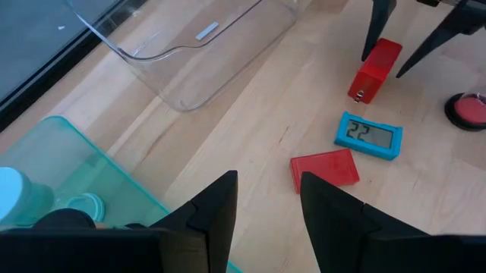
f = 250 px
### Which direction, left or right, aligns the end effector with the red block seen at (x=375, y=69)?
From what I can see, right.

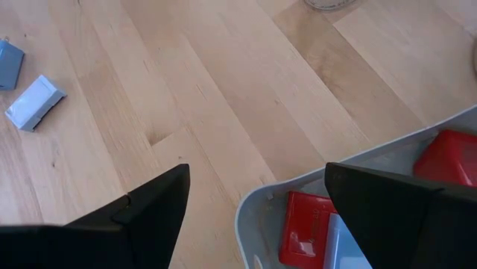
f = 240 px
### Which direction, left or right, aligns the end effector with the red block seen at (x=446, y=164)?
From what I can see, right.

